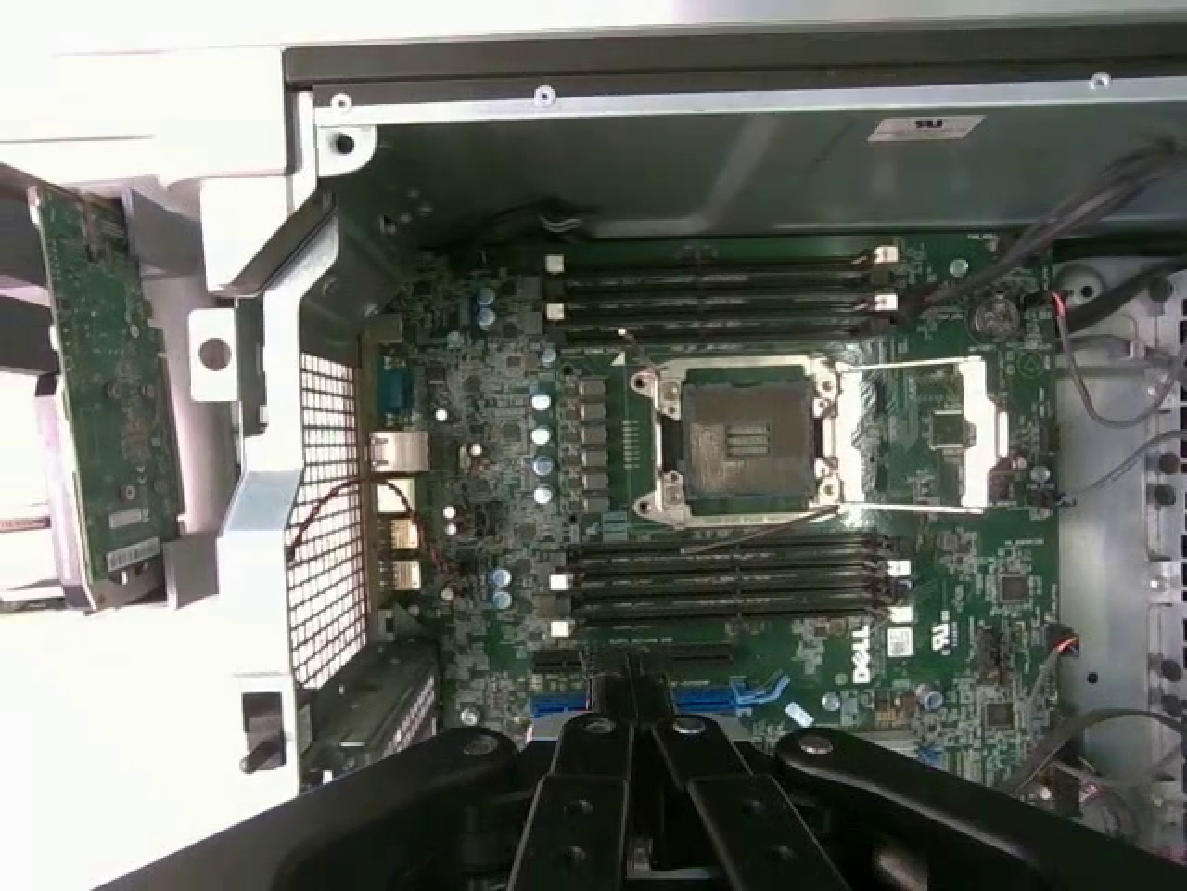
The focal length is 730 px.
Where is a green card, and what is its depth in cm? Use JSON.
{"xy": [102, 411], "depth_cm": 28.1}
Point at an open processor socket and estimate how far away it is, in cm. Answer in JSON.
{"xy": [737, 440], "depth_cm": 32.8}
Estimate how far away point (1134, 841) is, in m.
0.332
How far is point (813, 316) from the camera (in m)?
0.326
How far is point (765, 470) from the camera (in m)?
0.329
